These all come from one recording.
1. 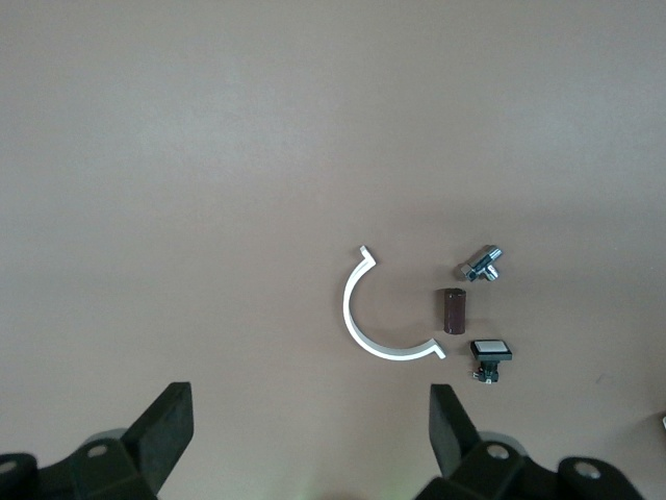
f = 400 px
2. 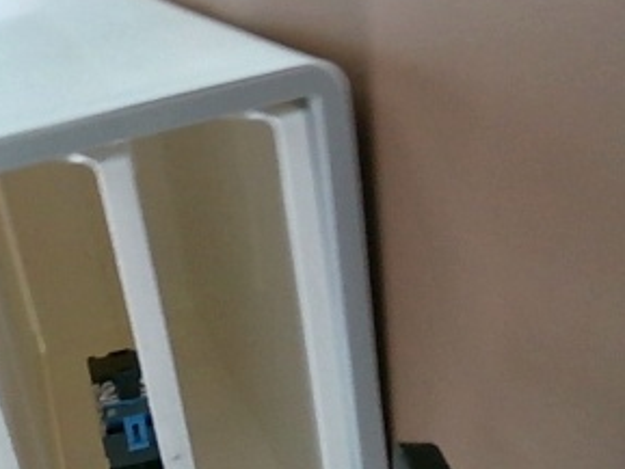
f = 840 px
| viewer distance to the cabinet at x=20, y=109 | 29.2 cm |
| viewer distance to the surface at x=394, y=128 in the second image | 29.7 cm |
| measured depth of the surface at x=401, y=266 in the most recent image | 32.0 cm |
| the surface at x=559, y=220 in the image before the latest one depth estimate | 55.9 cm |
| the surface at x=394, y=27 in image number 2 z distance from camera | 27.8 cm |
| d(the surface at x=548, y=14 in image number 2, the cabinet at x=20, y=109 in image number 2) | 18.4 cm |
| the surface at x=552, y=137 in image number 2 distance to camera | 21.6 cm |
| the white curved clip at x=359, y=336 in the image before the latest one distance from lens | 58.8 cm |
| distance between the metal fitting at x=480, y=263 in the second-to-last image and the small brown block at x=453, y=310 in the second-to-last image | 7.5 cm |
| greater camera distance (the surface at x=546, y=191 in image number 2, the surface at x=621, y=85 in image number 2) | the surface at x=546, y=191 in image number 2 |
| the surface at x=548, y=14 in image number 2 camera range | 20.5 cm |
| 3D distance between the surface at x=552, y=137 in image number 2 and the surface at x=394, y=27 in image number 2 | 8.2 cm |
